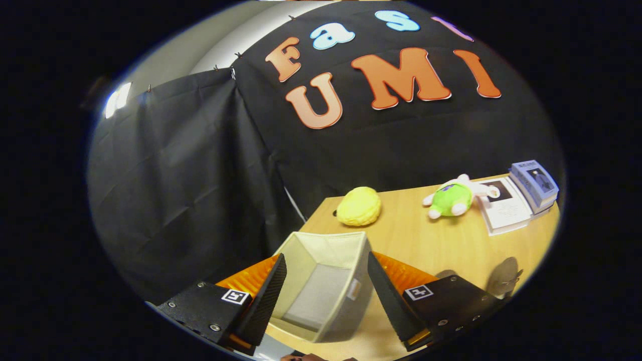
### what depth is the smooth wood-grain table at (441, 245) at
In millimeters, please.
Approximately 330 millimeters

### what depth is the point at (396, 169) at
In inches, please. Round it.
Approximately 29 inches

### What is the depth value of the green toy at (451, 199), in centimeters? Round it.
Approximately 35 centimeters

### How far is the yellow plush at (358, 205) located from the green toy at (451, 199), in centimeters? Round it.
Approximately 30 centimeters

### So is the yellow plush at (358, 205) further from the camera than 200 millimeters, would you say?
Yes

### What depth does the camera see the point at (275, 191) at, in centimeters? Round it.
Approximately 94 centimeters

